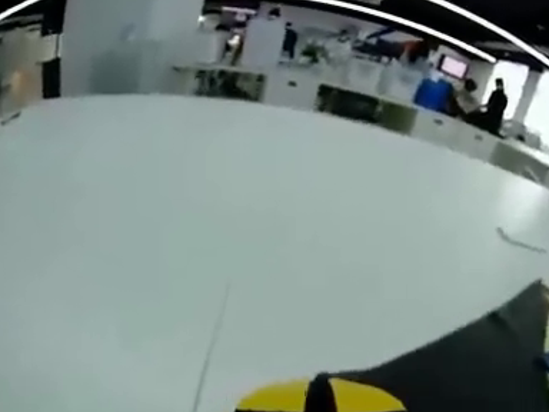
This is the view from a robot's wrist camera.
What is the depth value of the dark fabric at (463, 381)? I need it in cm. 19.1
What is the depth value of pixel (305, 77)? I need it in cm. 213.9
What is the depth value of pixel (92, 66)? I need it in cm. 201.3
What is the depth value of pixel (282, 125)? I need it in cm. 77.9
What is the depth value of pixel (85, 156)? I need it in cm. 49.5
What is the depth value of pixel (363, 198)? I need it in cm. 47.1
